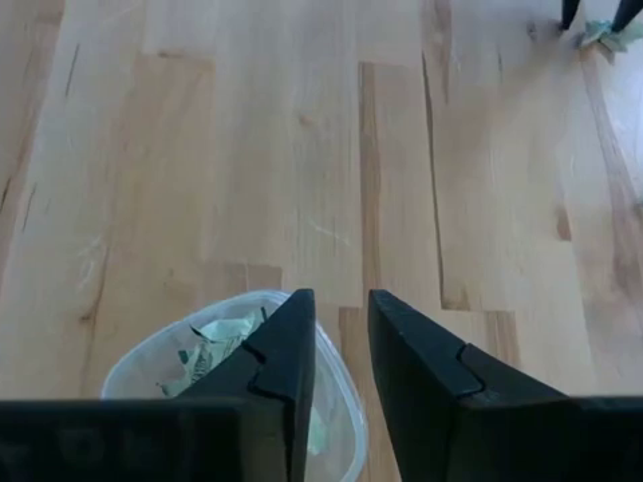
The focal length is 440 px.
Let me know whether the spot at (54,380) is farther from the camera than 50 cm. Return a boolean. False
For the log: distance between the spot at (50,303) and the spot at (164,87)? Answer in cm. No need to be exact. 13 cm
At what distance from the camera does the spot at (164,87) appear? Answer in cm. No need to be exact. 25 cm
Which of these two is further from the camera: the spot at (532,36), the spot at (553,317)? The spot at (532,36)
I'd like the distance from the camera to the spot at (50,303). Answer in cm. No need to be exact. 20 cm
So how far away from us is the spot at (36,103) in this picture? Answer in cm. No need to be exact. 23 cm
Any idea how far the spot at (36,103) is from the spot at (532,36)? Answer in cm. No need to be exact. 32 cm
